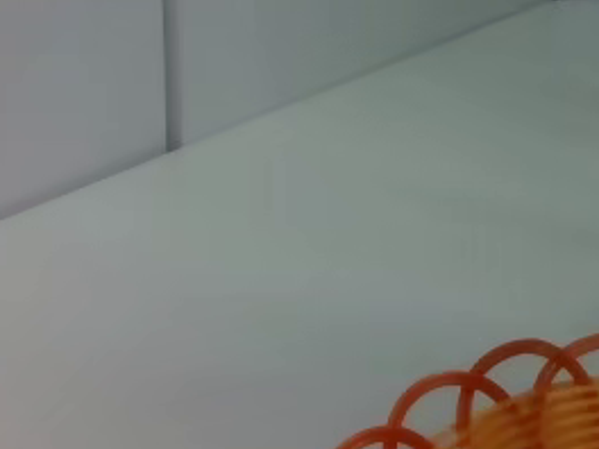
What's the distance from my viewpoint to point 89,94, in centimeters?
roughly 58.7 centimeters

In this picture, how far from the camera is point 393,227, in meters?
roughly 0.559 meters

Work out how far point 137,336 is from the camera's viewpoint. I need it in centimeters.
roughly 47.6 centimeters

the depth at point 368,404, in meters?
roughly 0.431 meters

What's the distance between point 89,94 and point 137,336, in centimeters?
roughly 14.9 centimeters

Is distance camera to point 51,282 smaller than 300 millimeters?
nope

